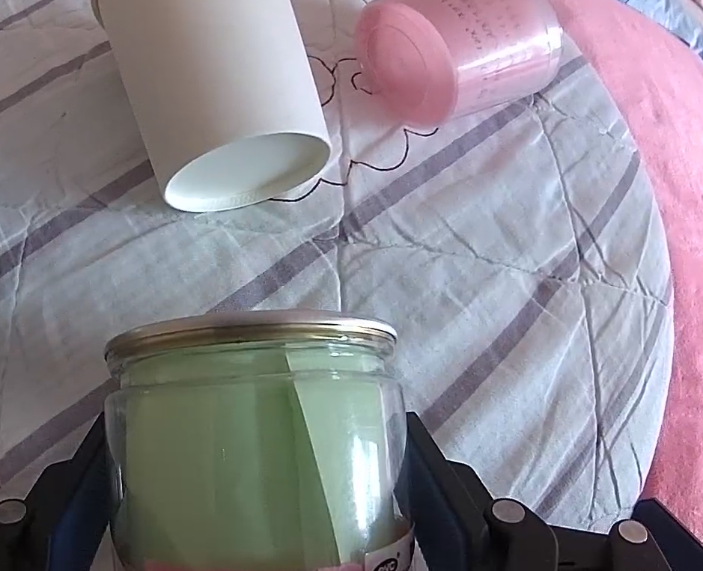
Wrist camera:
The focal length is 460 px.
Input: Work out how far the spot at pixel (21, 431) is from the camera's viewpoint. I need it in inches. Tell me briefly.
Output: The spot at pixel (21, 431) lies at roughly 4.1in from the camera.
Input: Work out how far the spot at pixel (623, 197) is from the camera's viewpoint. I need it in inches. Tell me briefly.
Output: The spot at pixel (623, 197) lies at roughly 8.5in from the camera.
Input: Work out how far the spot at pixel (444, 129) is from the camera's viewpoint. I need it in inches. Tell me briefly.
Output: The spot at pixel (444, 129) lies at roughly 7.4in from the camera.
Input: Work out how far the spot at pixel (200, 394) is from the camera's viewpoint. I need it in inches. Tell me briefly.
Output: The spot at pixel (200, 394) lies at roughly 2.7in from the camera.
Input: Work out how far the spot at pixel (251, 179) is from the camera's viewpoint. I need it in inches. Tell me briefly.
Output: The spot at pixel (251, 179) lies at roughly 5.4in from the camera.
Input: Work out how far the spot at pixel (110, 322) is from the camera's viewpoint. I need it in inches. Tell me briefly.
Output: The spot at pixel (110, 322) lies at roughly 4.9in from the camera.
